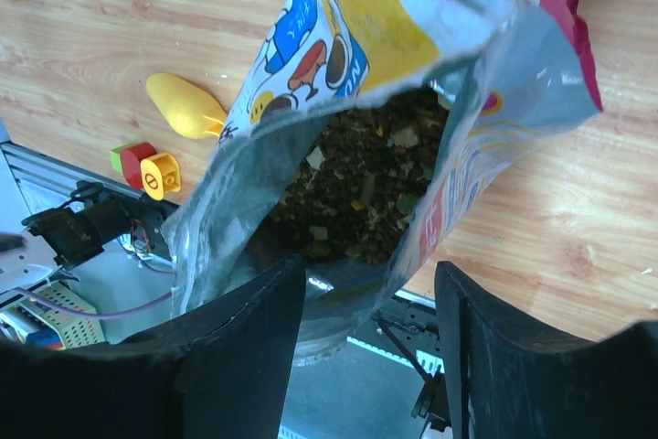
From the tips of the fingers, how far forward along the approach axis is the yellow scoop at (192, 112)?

around 30.0 cm

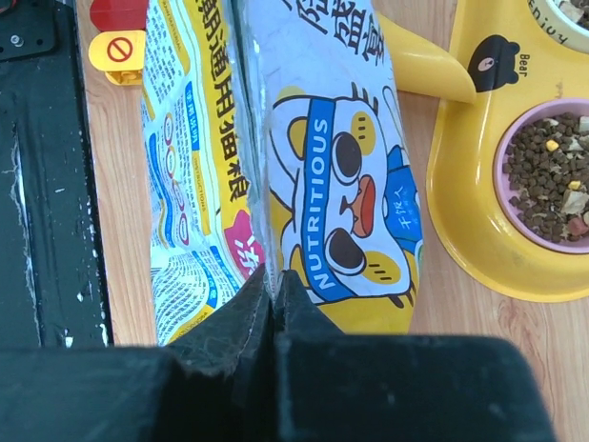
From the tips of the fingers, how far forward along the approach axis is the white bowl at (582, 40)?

around 24.7 cm

